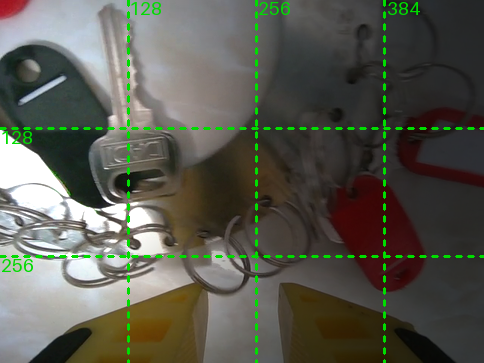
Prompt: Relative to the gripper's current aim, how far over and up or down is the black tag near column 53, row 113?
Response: 53 mm to the left, 55 mm up

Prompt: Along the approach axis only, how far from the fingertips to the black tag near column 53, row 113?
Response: 13 mm

